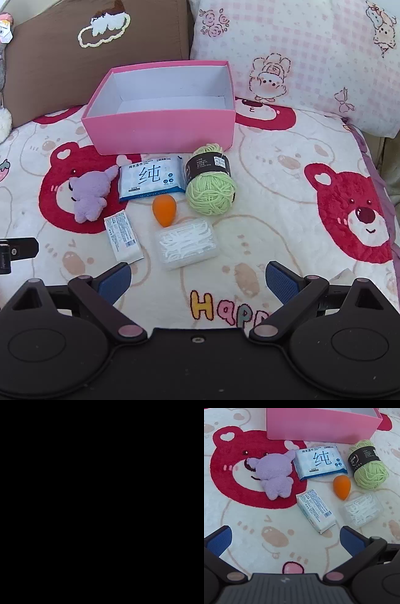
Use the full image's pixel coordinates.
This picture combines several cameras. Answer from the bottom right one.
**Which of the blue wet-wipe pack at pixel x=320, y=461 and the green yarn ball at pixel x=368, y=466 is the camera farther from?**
That's the blue wet-wipe pack.

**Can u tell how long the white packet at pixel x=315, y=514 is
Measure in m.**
0.087 m or so.

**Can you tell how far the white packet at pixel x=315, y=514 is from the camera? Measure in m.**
Maybe 0.320 m.

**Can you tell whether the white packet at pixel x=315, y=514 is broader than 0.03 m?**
yes

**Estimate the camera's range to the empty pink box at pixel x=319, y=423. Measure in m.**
Somewhere near 0.367 m.

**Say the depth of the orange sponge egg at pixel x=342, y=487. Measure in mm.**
It's about 346 mm away.

